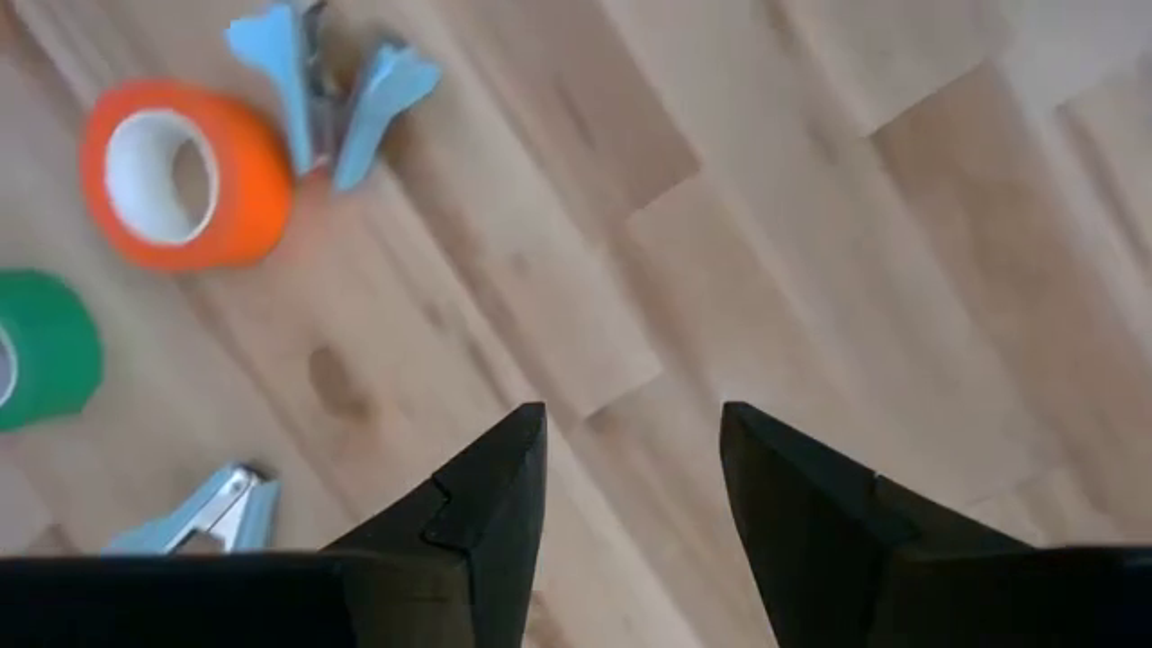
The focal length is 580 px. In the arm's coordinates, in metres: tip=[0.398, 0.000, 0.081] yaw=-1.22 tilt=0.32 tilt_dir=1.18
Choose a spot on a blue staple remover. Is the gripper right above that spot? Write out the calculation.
Blue staple remover: at (225, 512)
Where the gripper would land: (680, 343)
Gap right in the image: about -0.173 m
Gap up in the image: about -0.072 m
Image right, in the arm's axes = (cos(yaw), sin(yaw)) = (cos(-1.22), sin(-1.22)) = (0.344, -0.939)
Image up, in the arm's axes = (-sin(yaw), cos(yaw)) = (0.939, 0.344)
Move = gap right * image right + gap up * image up = -0.173 * (0.344, -0.939) + (-0.072) * (0.939, 0.344) = (-0.127, 0.138) m
Goal = tip + move = (0.398, 0.000) + (-0.127, 0.138) = (0.271, 0.138) m
Length of the move = sqrt((-0.127)^2 + 0.138^2) = 0.188 m
Lined up (within 0.02 m)? 0.188 >= 0.02, so no
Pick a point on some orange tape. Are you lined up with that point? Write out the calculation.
Orange tape: at (150, 116)
Where the gripper would land: (680, 343)
Gap right in the image: about -0.170 m
Gap up in the image: about 0.074 m
Image right, in the arm's axes = (cos(yaw), sin(yaw)) = (cos(-1.22), sin(-1.22)) = (0.344, -0.939)
Image up, in the arm's axes = (-sin(yaw), cos(yaw)) = (0.939, 0.344)
Move = gap right * image right + gap up * image up = -0.170 * (0.344, -0.939) + 0.074 * (0.939, 0.344) = (0.011, 0.185) m
Goal = tip + move = (0.398, 0.000) + (0.011, 0.185) = (0.409, 0.185) m
Length of the move = sqrt(0.011^2 + 0.185^2) = 0.185 m
Lined up (within 0.02 m)? 0.185 >= 0.02, so no
